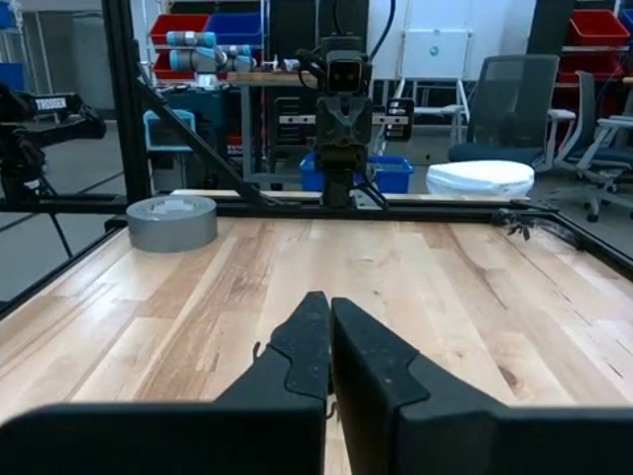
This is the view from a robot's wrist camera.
What distance separates point (592, 286) from the camera? Answer in m.
Answer: 0.53
Of the two, point (290, 227) and point (575, 57), which is closest to the camera?
Answer: point (290, 227)
What's the distance from my viewpoint to point (536, 89)? Answer in m.
Answer: 2.81
how far away is point (524, 218) from the camera in this shot
Answer in m.
Answer: 0.75
Find the real distance, not the image one, between point (290, 227) and point (536, 96). Answer in m.
Answer: 2.70
